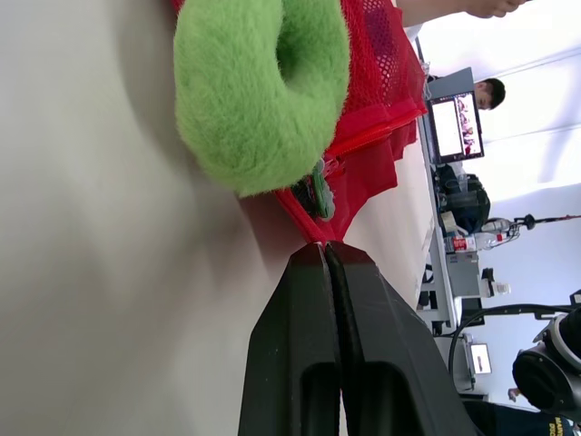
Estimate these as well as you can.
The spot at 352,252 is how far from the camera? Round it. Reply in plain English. Measured from the camera, the spot at 352,252 is 9 cm away.
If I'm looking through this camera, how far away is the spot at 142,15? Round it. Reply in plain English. The camera is separated from the spot at 142,15 by 8 cm.
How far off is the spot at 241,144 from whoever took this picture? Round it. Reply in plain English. The spot at 241,144 lies at roughly 7 cm from the camera.
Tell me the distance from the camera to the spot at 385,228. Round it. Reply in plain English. The camera sees the spot at 385,228 at a depth of 28 cm.
